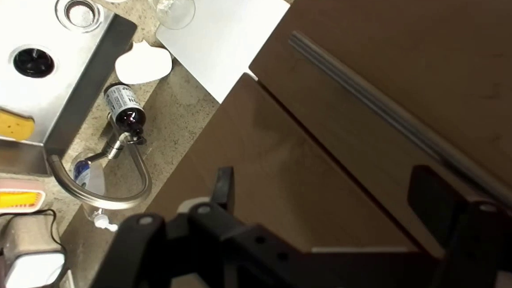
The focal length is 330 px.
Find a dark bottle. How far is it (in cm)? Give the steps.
Location: (128, 114)
Edge pixels: (114, 120), (140, 106)
Size in pixels = √((140 - 114)² + (120 - 106)²) = 30 px
Real size ≈ 7.1 cm
Depth = focal length × real size / size in pixels = 330 × 7.1 / 30 = 78.1 cm
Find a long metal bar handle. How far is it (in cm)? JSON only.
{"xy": [424, 137], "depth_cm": 17.8}
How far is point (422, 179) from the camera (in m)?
0.15
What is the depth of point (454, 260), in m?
0.08
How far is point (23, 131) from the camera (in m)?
0.94
